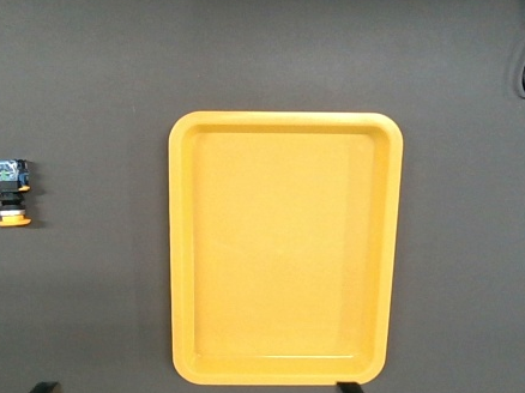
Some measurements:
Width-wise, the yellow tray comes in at 10.3 in.
